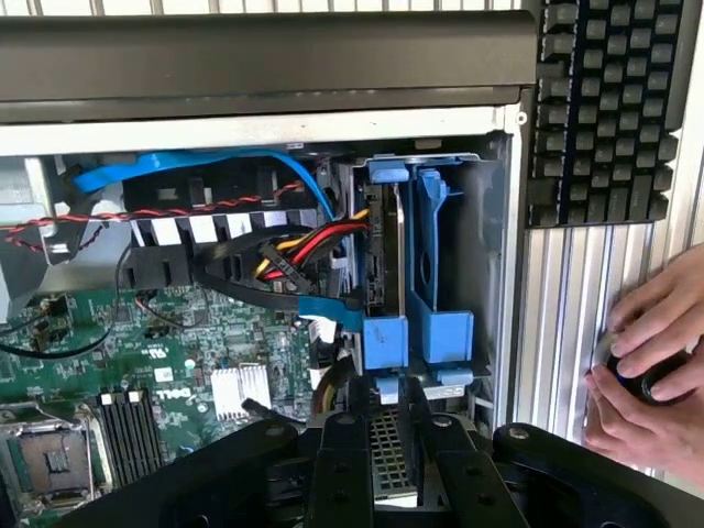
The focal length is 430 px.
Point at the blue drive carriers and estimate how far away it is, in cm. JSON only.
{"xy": [444, 329], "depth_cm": 21.7}
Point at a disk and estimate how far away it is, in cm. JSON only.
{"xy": [377, 255], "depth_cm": 20.2}
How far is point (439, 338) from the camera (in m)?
0.218
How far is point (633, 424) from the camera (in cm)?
38.3
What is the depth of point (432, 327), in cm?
21.6
